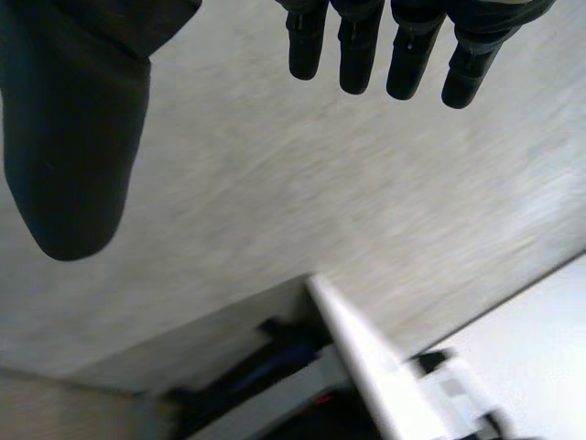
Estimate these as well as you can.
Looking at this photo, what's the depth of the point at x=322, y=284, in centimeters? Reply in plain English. In camera coordinates, the point at x=322, y=284 has a depth of 114.0 cm.
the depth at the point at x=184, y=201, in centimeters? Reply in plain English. The point at x=184, y=201 has a depth from the camera of 81.6 cm.
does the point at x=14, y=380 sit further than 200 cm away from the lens Nope
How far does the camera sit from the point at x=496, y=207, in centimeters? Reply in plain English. From where the picture was taken, the point at x=496, y=207 is about 125.1 cm away.
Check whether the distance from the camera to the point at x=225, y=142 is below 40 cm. Nope
